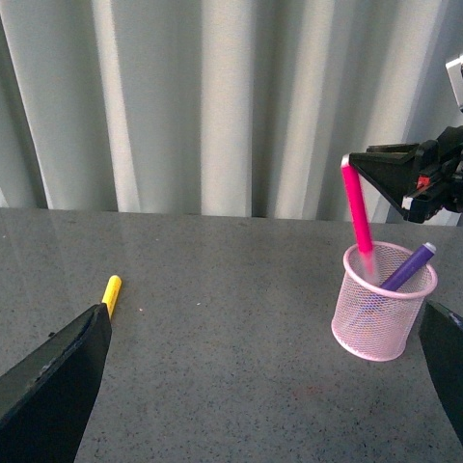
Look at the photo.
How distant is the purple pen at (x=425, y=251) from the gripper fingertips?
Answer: My estimate: 33.6 centimetres.
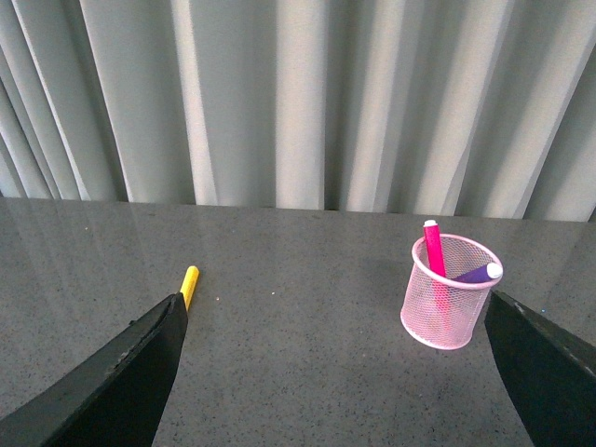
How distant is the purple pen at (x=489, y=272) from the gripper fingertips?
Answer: My estimate: 32.8 centimetres.
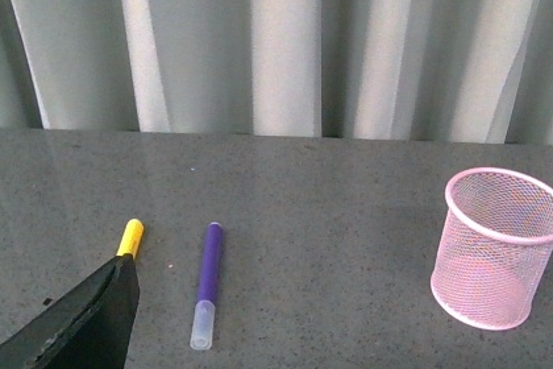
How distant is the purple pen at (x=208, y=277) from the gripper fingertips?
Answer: My estimate: 35.3 centimetres.
